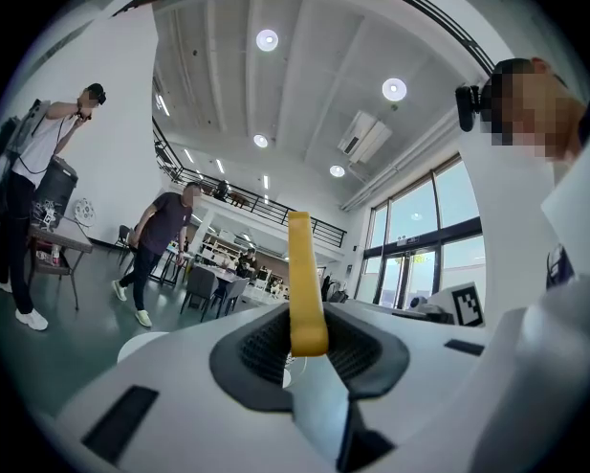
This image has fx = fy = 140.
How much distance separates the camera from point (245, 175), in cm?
Seen from the camera, point (245, 175) lies at a depth of 604.9 cm.
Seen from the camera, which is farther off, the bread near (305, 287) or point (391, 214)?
Of the bread near (305, 287) and point (391, 214), the one with the larger depth is point (391, 214).
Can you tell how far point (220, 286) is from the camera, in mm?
Point (220, 286) is at a depth of 2355 mm.
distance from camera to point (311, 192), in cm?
Relative to the camera, point (311, 192) sits at a depth of 621.7 cm.
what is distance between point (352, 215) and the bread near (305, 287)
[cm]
The bread near (305, 287) lies at a distance from point (352, 215) of about 667.5 cm.
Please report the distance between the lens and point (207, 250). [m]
The camera sees point (207, 250) at a depth of 4.858 m.
